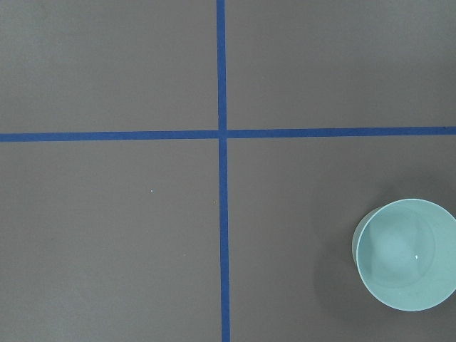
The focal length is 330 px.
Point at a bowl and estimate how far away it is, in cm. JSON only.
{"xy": [404, 241], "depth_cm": 39.5}
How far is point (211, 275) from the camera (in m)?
0.399
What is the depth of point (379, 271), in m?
0.394
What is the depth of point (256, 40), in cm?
39.9
